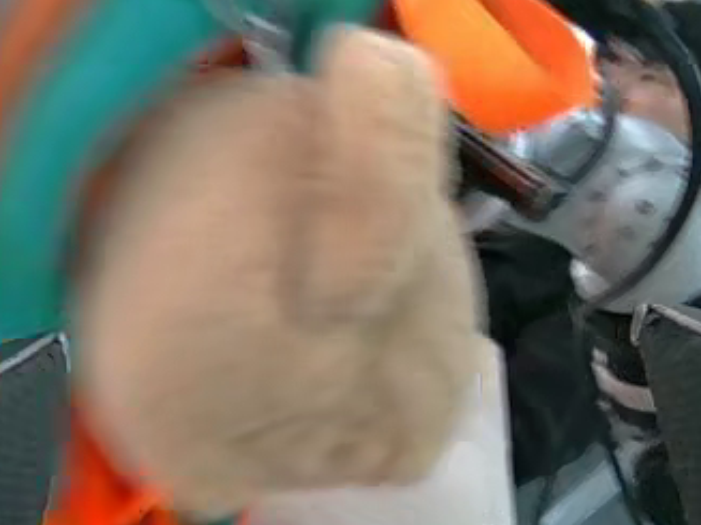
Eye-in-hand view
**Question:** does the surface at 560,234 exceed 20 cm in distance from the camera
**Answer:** Yes

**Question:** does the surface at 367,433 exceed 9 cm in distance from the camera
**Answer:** Yes

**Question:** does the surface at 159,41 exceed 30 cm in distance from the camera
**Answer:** No

